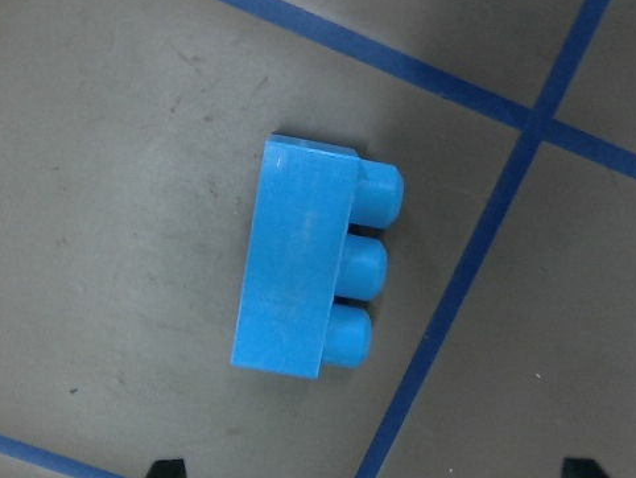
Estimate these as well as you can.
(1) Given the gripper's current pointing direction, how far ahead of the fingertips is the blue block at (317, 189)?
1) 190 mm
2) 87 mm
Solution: 2
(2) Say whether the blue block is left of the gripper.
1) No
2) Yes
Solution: 2
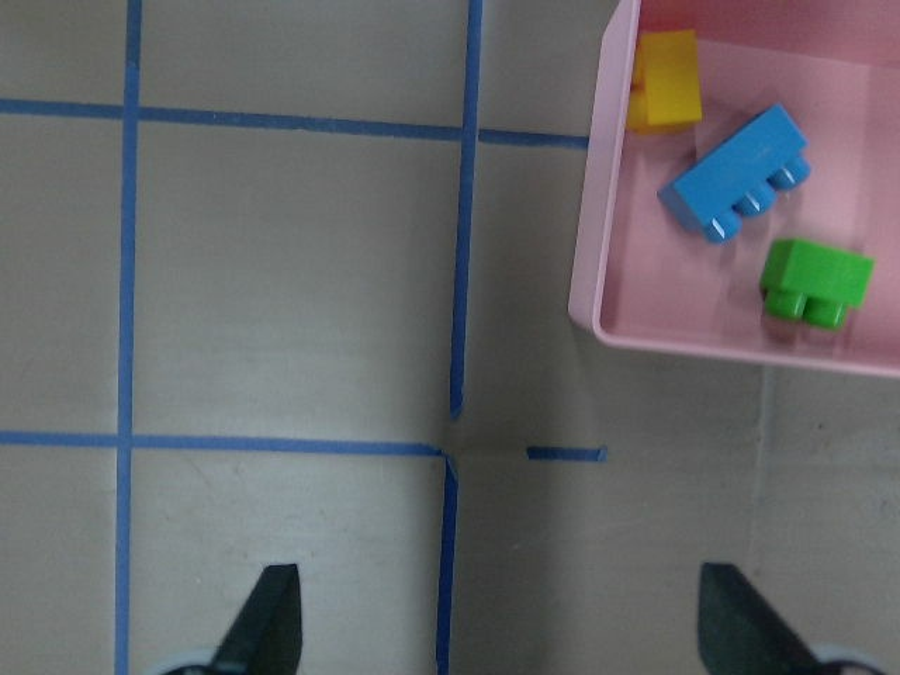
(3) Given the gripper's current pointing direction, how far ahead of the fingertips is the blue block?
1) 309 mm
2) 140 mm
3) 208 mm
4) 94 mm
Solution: 1
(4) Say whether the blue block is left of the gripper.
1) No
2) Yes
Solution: 1
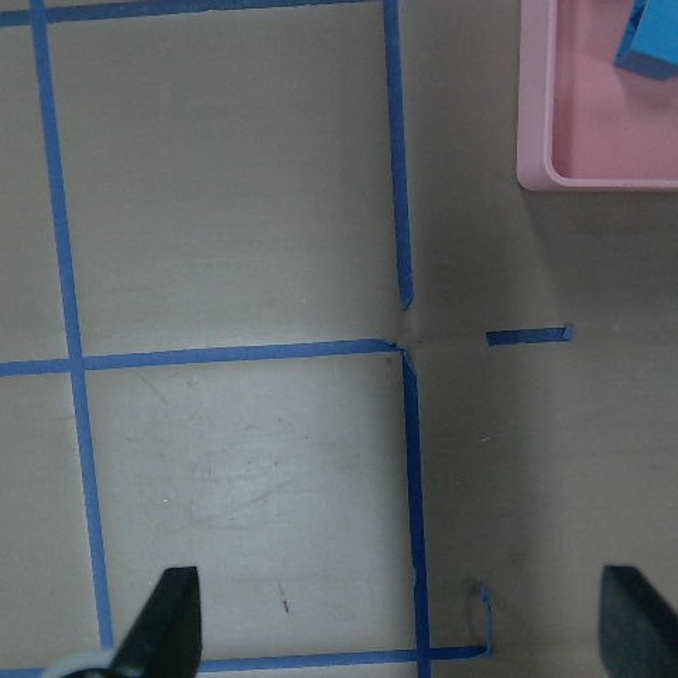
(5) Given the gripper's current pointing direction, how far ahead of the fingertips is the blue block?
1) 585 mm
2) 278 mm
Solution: 2
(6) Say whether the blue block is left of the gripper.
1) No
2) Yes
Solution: 1
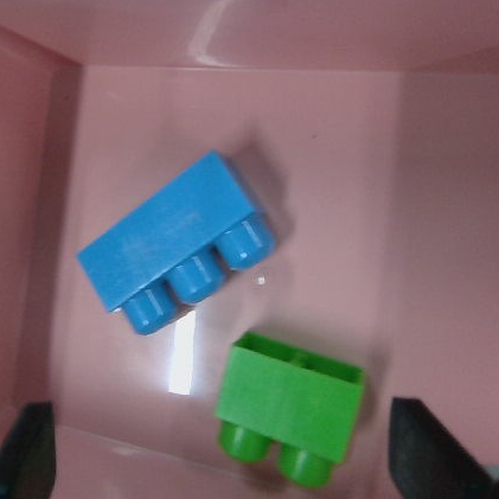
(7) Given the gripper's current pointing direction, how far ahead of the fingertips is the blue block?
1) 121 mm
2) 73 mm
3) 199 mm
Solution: 1
